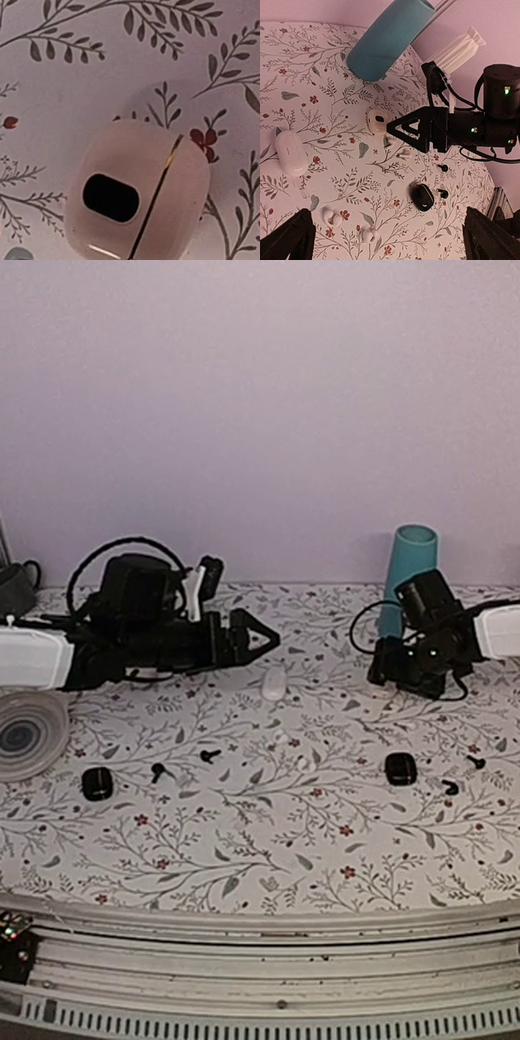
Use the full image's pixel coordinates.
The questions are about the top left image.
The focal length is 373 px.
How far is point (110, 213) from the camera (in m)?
0.12
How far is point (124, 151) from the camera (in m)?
0.12
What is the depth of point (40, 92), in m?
0.15
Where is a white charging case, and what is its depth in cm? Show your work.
Location: (137, 198)
Endpoints: (76, 173), (196, 224)
Span in the image = √((196 - 76)² + (224 - 173)²) = 130 px
Real span ≈ 4.3 cm
Distance from the camera = focal length × real span / span in the image = 373 × 4.3 / 130 = 12.3 cm
